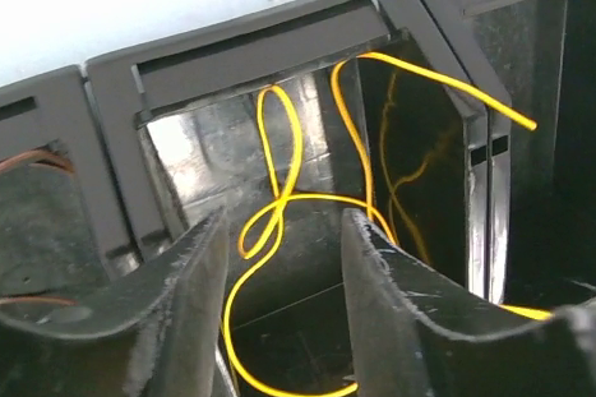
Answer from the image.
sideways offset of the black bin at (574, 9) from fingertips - 15 cm right
